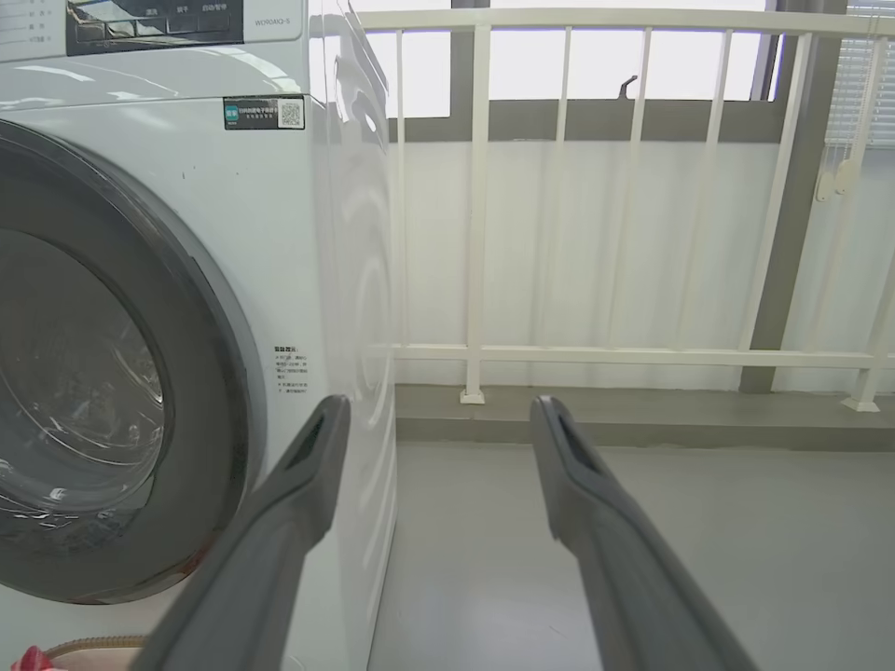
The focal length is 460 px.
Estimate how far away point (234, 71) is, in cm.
36.4
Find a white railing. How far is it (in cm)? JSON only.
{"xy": [805, 26], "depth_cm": 93.7}
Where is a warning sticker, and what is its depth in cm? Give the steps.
Pixel: (291, 364)
Edges: (291, 346), (291, 393)
Span in pixels = 393 - 346 = 47 px
True span ≈ 4.6 cm
Distance = focal length × true span / span in pixels = 460 × 4.6 / 47 = 45.0 cm
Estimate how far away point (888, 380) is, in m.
1.247
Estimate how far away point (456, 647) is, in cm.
65.2
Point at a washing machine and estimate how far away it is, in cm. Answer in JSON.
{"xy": [109, 183], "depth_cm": 34.9}
